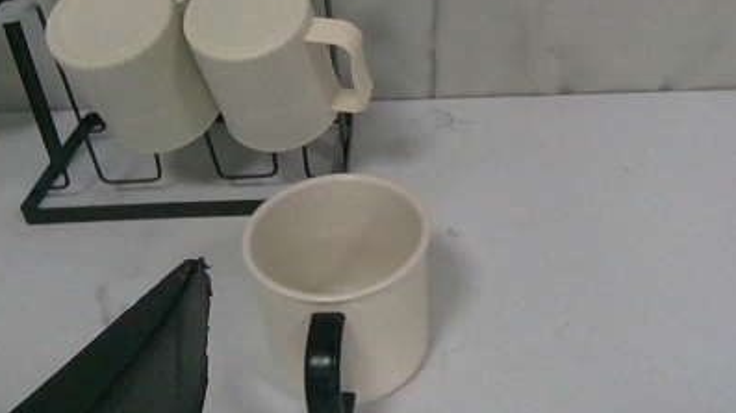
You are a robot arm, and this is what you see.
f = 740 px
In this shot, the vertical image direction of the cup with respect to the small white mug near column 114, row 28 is down.
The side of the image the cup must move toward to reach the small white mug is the left.
